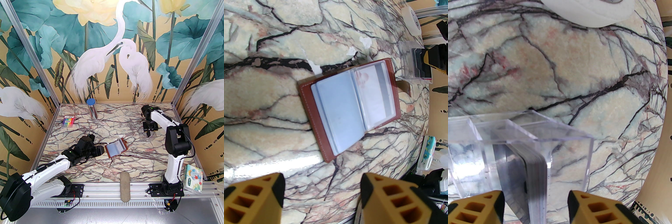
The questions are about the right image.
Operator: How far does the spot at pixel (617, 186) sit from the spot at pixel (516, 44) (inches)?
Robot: Roughly 10.8 inches in a straight line.
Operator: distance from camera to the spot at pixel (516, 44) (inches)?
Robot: Looks like 4.5 inches.
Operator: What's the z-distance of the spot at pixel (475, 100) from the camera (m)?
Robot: 0.113 metres.
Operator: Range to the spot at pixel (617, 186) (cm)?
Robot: 23.2 centimetres or so.
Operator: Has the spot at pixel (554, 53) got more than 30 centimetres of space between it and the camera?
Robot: no
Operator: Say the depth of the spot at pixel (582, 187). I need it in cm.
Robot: I'd estimate 18.9 centimetres.
